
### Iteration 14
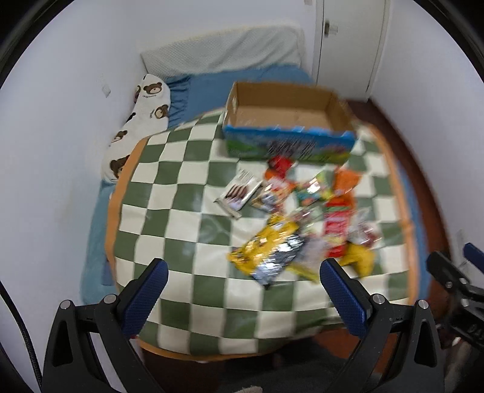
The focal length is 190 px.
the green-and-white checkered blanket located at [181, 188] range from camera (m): 0.49
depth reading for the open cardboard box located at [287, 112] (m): 0.56
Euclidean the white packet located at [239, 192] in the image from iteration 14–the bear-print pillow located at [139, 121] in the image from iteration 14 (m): 1.18
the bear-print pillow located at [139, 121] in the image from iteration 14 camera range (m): 1.13

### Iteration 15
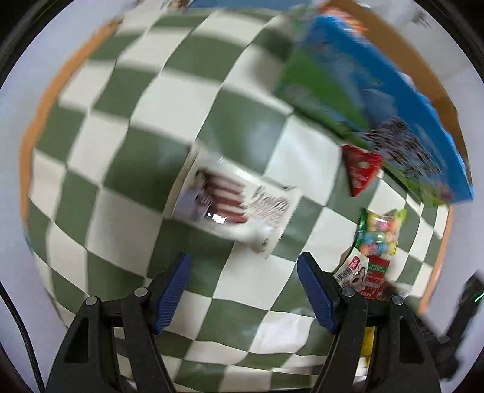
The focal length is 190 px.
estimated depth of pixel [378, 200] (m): 0.19
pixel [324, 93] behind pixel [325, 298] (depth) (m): 0.07
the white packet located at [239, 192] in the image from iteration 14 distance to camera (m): 0.46
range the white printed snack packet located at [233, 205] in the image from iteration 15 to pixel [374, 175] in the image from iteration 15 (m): 0.16
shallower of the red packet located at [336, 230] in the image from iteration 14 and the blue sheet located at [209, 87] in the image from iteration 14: red packet
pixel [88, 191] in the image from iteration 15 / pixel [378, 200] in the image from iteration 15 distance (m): 0.33
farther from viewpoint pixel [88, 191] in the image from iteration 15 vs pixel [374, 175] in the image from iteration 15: pixel [374, 175] in the image from iteration 15
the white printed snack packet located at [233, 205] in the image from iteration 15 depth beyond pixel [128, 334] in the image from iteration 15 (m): 0.12
